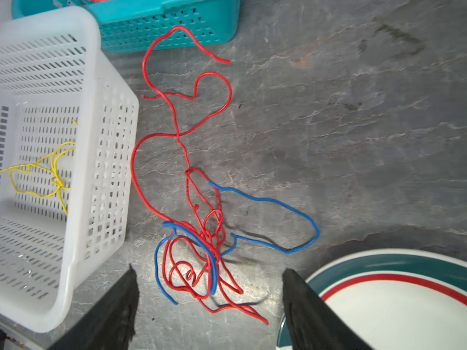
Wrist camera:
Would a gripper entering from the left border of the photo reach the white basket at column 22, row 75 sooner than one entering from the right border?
yes
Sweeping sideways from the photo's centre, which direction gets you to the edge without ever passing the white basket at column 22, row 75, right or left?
right
